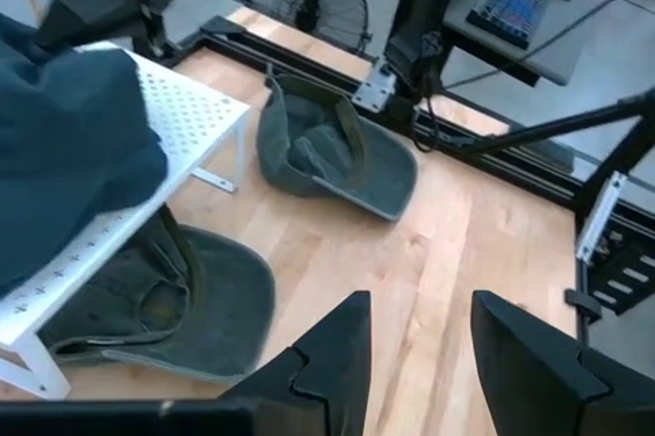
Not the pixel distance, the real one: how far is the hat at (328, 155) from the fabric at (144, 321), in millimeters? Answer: 339 mm.
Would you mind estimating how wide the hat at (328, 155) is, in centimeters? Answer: 24.1 cm.
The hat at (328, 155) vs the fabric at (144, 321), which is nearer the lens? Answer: The fabric.
